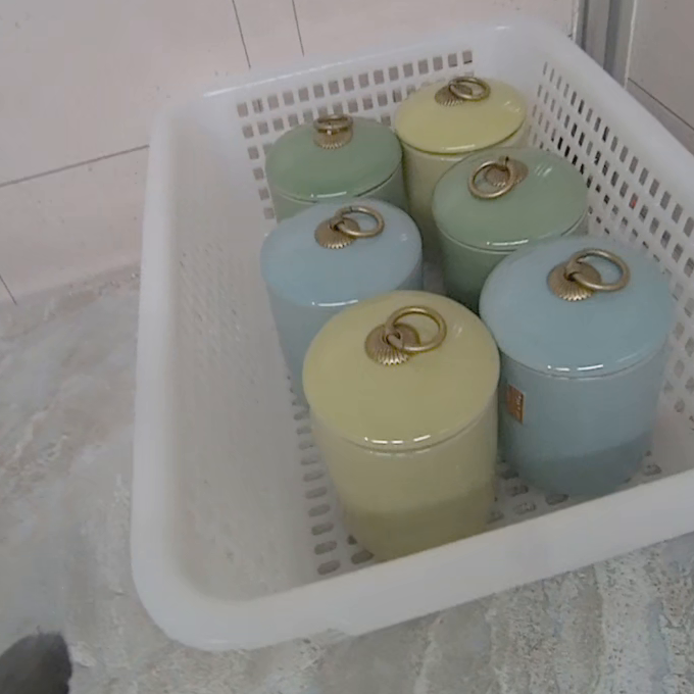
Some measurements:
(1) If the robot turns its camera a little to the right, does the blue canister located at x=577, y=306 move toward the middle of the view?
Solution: yes
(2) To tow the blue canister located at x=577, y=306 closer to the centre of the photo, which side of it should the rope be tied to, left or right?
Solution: left
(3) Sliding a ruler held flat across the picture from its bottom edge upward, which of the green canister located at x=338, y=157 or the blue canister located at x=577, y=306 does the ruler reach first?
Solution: the blue canister
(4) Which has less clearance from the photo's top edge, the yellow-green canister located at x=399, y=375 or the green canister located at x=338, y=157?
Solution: the green canister
